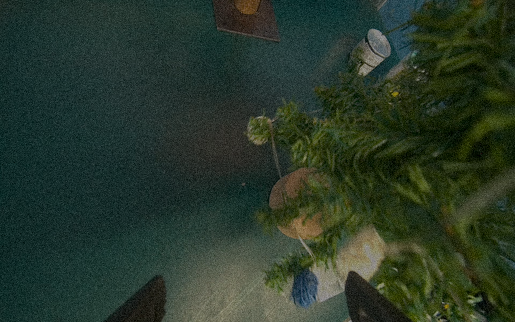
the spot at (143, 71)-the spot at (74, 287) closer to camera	The spot at (74, 287).
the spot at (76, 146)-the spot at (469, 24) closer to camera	The spot at (469, 24).
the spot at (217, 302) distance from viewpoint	24.7 cm.
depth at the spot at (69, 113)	23.7 cm.
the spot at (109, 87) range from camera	26.0 cm.
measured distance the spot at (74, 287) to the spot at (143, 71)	28.2 cm.
